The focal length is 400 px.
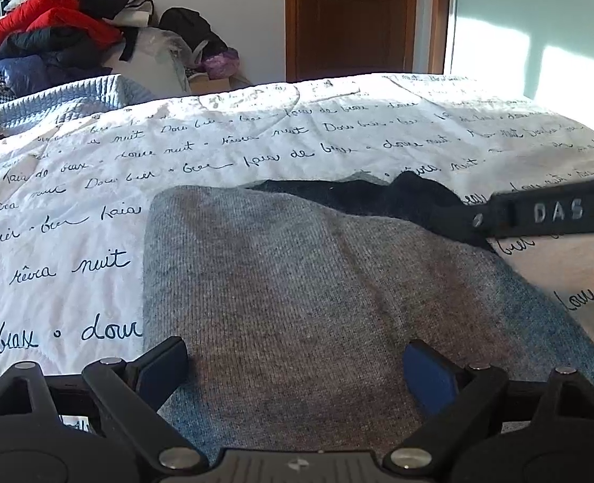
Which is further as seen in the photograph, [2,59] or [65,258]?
[2,59]

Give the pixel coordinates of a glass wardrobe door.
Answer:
[566, 1]

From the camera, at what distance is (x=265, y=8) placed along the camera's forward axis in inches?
82.52

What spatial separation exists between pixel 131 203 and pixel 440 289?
267 millimetres

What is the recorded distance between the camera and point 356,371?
0.497ft

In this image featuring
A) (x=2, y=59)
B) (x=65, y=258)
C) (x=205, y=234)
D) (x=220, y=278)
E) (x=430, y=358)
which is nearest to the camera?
(x=430, y=358)

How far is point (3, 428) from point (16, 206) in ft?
1.199

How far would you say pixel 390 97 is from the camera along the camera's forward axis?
576 mm

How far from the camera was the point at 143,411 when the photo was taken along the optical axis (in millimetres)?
73

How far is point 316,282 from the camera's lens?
0.603ft

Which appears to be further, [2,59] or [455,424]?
[2,59]

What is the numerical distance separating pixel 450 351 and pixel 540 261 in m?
0.164

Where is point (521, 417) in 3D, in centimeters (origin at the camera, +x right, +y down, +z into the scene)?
(5.5, 4.2, 7.8)

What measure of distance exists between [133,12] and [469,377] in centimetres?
204.3

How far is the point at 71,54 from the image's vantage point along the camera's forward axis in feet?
4.310

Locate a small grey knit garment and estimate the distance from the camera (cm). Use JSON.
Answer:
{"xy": [312, 298], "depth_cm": 17.9}

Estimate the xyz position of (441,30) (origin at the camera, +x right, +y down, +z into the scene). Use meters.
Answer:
(0.569, -0.831, 1.321)

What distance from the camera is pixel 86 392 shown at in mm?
83

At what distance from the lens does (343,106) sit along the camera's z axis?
0.530 metres
